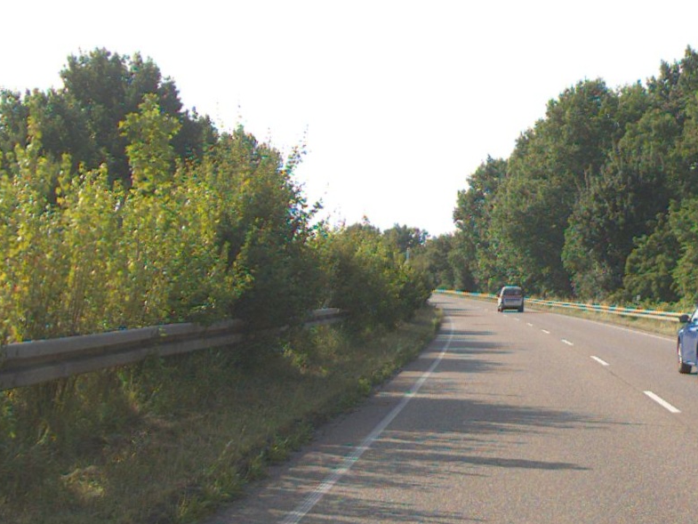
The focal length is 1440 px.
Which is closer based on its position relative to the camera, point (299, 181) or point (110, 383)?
point (110, 383)

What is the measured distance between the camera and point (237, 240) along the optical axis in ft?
60.3

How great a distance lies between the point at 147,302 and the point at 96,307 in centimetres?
164

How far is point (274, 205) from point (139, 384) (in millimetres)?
6804

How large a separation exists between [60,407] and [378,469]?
8.62ft

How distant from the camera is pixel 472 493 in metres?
10.8

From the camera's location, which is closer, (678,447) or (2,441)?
(2,441)

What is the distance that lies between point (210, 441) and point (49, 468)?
2.22 m

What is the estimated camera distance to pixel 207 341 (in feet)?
53.6

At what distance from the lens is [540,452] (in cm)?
1349

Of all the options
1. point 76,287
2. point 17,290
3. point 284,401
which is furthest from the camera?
point 284,401

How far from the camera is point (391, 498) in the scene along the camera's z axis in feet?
34.7

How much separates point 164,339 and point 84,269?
227 cm

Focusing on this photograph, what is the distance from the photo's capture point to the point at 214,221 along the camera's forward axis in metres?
17.4

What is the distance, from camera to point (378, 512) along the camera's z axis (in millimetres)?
9906

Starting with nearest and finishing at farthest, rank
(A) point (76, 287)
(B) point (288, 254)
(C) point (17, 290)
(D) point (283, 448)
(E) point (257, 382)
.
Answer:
(C) point (17, 290) → (A) point (76, 287) → (D) point (283, 448) → (E) point (257, 382) → (B) point (288, 254)

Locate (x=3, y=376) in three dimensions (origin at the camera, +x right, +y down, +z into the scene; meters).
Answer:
(-2.16, 0.69, 9.48)

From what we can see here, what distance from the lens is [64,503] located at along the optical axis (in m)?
8.89

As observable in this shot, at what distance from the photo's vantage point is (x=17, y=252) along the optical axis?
33.4 ft

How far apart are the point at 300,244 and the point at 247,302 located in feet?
7.07

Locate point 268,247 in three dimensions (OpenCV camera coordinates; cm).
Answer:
(-102, -17, 1892)

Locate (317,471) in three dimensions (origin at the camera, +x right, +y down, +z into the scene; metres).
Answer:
(-0.26, 1.69, 12.34)

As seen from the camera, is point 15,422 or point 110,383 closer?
point 15,422
